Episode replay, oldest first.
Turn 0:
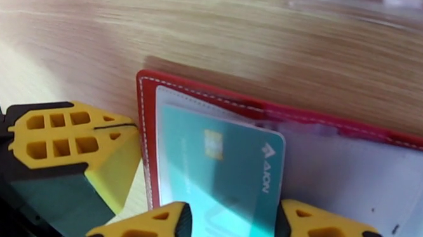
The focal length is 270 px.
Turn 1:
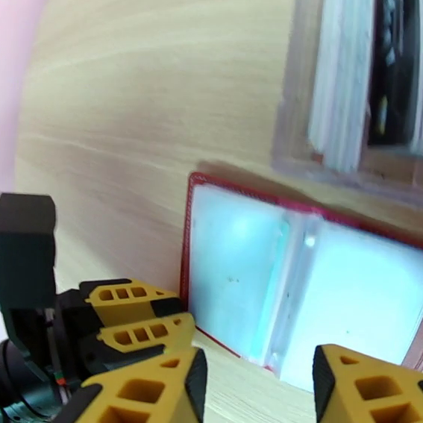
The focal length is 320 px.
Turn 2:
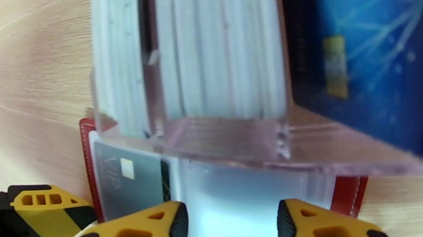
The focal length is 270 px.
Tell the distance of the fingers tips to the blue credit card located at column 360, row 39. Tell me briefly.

8.0cm.

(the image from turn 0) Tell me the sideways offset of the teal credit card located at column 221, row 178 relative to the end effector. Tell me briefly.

0.5cm to the left, more or less.

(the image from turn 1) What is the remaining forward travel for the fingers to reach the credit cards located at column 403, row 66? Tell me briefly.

Around 2.4cm to go.

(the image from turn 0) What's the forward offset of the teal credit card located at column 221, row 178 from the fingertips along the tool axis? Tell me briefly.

1.1cm forward.

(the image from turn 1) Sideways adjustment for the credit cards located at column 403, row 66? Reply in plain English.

For the credit cards located at column 403, row 66: 3.8cm to the right.

